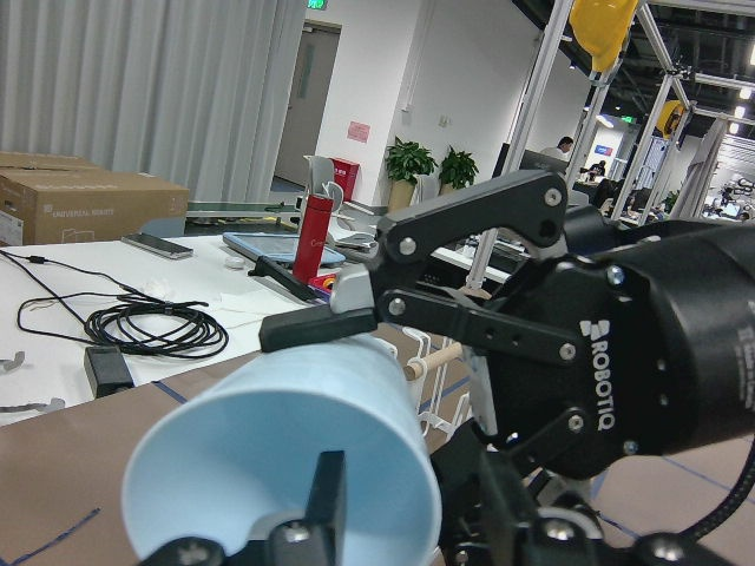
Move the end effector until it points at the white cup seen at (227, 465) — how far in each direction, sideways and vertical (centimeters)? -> 5.9 left; 0.1 up
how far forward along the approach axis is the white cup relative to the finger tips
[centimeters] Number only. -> 0.7
